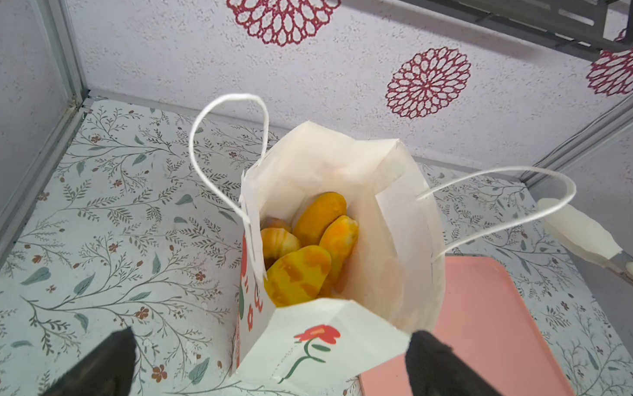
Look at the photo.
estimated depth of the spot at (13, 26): 0.367 m
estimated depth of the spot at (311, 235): 0.409 m
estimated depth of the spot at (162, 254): 0.431 m
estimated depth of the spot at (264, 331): 0.227 m
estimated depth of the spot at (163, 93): 0.595 m
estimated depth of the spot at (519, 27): 0.492 m
